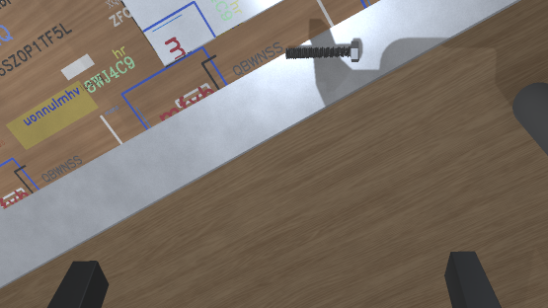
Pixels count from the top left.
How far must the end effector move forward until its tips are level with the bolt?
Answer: 8.6 inches
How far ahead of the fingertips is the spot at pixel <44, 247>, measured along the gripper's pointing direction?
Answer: 7.8 inches
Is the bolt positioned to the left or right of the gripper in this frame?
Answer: right
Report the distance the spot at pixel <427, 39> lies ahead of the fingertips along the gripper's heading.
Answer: 8.9 inches
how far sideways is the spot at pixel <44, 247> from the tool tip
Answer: 8.5 inches to the left
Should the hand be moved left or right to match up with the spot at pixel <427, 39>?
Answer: right
